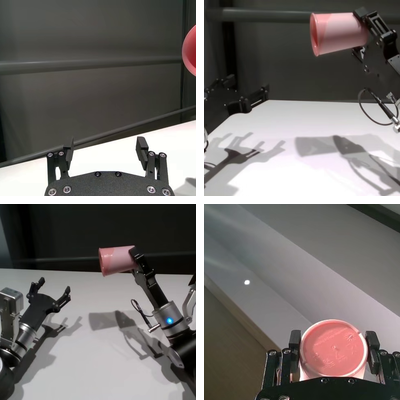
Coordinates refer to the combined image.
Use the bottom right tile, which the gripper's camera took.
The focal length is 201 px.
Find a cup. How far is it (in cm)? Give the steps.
Location: (333, 356)
Endpoints: (300, 350), (367, 348)
Apparent size = sqrt((367 - 300)^2 + (350 - 348)^2) = 67 px
Physical size: about 5.4 cm
Distance from the camera = focal length * physical size / apparent size = 201 * 5.4 / 67 = 16.2 cm
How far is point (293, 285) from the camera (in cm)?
105.6
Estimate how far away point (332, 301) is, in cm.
86.6
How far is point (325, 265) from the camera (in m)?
0.740
